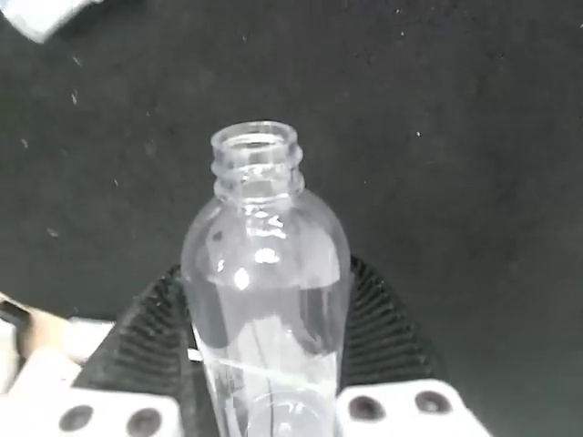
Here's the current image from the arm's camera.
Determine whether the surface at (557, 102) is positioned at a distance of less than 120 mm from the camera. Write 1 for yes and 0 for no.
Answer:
0
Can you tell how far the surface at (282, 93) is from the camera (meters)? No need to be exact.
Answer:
0.16 m
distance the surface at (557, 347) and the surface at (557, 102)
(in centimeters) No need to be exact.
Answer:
13 cm
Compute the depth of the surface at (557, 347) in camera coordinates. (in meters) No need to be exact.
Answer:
0.22 m
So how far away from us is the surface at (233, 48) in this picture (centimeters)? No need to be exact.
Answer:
16 cm
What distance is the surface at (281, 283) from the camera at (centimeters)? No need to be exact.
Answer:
11 cm
